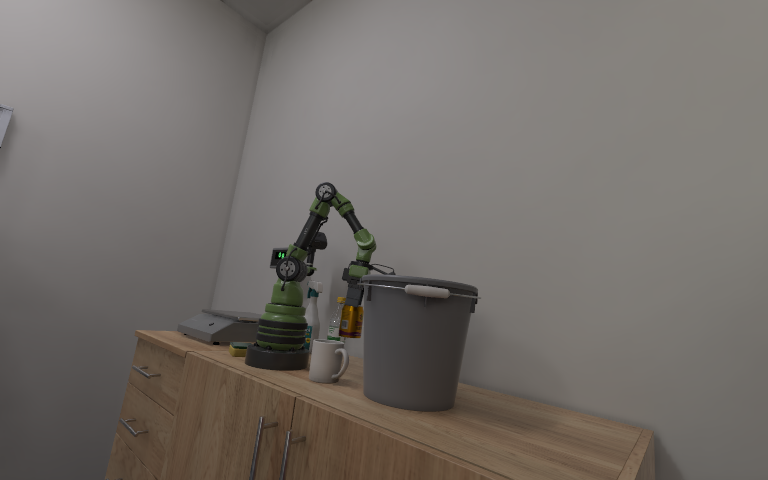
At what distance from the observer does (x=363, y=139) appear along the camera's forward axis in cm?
162.2

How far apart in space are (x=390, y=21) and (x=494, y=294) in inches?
54.66

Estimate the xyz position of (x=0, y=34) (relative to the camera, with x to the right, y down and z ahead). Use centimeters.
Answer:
(-169.2, -90.6, 155.9)

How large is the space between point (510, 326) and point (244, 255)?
5.266 ft

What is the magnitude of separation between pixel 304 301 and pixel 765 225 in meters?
1.505

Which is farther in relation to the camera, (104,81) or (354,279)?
(104,81)

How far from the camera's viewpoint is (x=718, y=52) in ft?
2.783

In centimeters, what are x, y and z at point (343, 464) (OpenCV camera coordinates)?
(-6.9, 38.5, 60.5)

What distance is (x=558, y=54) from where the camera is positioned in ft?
3.632

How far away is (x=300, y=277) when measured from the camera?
106.5 cm

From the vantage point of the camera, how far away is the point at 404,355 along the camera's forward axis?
2.359ft

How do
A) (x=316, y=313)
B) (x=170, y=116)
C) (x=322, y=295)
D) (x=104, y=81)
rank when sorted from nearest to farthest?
(x=316, y=313) → (x=322, y=295) → (x=104, y=81) → (x=170, y=116)

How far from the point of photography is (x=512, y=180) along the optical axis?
3.652 feet

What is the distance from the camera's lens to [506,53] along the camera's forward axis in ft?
4.037

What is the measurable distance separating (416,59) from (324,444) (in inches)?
57.45

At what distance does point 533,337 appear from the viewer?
0.973 metres

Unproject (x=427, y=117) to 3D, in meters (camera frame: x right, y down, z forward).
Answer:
(0.172, -0.485, 1.400)

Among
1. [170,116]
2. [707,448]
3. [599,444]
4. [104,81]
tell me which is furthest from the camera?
[170,116]

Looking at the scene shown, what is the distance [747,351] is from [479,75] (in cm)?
107.3

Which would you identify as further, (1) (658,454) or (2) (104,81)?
(2) (104,81)

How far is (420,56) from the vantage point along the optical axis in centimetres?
150.2

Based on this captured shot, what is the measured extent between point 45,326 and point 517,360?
204.4cm

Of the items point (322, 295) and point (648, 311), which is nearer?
point (648, 311)
